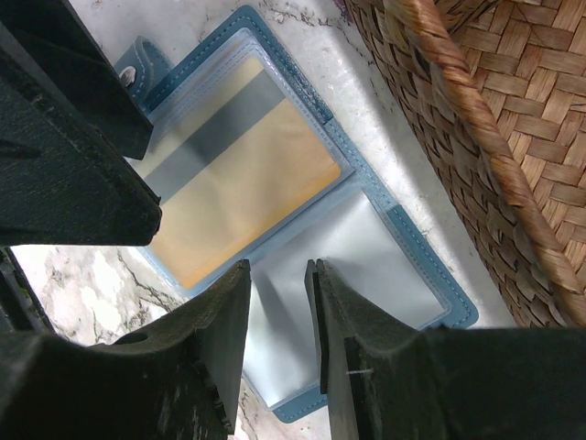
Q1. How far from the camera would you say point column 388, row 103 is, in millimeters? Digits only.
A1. 140

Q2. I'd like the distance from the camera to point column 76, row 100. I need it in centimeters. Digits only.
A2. 11.5

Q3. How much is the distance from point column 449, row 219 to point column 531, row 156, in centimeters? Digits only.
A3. 3.7

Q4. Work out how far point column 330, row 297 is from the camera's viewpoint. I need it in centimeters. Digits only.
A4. 10.2

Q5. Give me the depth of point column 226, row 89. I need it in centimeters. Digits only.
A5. 13.4

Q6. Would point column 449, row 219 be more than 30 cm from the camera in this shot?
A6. no

